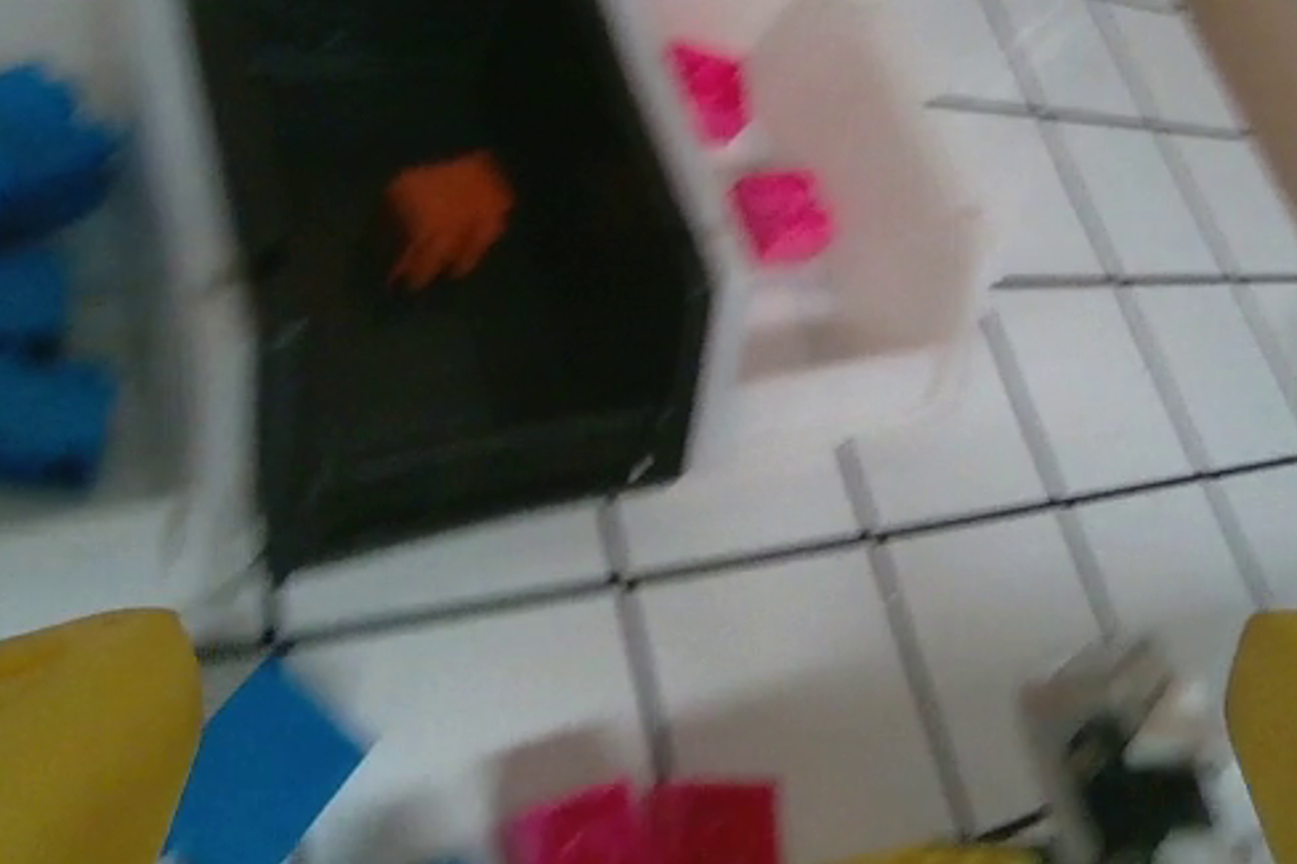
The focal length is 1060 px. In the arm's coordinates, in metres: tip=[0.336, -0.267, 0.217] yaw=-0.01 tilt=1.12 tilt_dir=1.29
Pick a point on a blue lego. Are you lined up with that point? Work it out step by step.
Blue lego: pixel (277, 753)
Where the gripper would land if lowered vertically: (300, 841)
Error right in the picture ≈ -0.008 m
Error up in the picture ≈ 0.017 m
Picture right, in the arm's axes = (cos(yaw), sin(yaw)) = (cos(-0.01), sin(-0.01)) = (1.000, -0.010)
Picture up, in the arm's axes = (-sin(yaw), cos(yaw)) = (0.010, 1.000)
Move = error right × picture right + error up × picture up = -0.008 × (1.000, -0.010) + 0.017 × (0.010, 1.000) = (-0.008, 0.017) m
Target = tip + move = (0.336, -0.267) + (-0.008, 0.017) = (0.328, -0.250) m
Distance to move = √((-0.008)² + 0.017²) = 0.019 m
Lined up (within 0.02 m)? 0.019 < 0.02, so yes
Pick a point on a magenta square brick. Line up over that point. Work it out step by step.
Magenta square brick: pixel (713, 830)
Where the gripper would land if lowered vertically: (300, 841)
Error right in the picture ≈ 0.106 m
Error up in the picture ≈ 0.008 m
Picture right, in the arm's axes = (cos(yaw), sin(yaw)) = (cos(-0.01), sin(-0.01)) = (1.000, -0.010)
Picture up, in the arm's axes = (-sin(yaw), cos(yaw)) = (0.010, 1.000)
Move = error right × picture right + error up × picture up = 0.106 × (1.000, -0.010) + 0.008 × (0.010, 1.000) = (0.106, 0.007) m
Target = tip + move = (0.336, -0.267) + (0.106, 0.007) = (0.442, -0.260) m
Distance to move = √(0.106² + 0.007²) = 0.106 m
Lined up to begin with (within 0.02 m)? 0.106 ≥ 0.02, so no
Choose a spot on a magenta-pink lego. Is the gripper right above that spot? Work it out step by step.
Magenta-pink lego: pixel (785, 219)
Where the gripper would land if lowered vertically: (300, 841)
Error right in the picture ≈ 0.133 m
Error up in the picture ≈ 0.213 m
Picture right, in the arm's axes = (cos(yaw), sin(yaw)) = (cos(-0.01), sin(-0.01)) = (1.000, -0.010)
Picture up, in the arm's axes = (-sin(yaw), cos(yaw)) = (0.010, 1.000)
Move = error right × picture right + error up × picture up = 0.133 × (1.000, -0.010) + 0.213 × (0.010, 1.000) = (0.135, 0.212) m
Target = tip + move = (0.336, -0.267) + (0.135, 0.212) = (0.471, -0.055) m
Distance to move = √(0.135² + 0.212²) = 0.251 m
Lined up (within 0.02 m)? 0.251 ≥ 0.02, so no
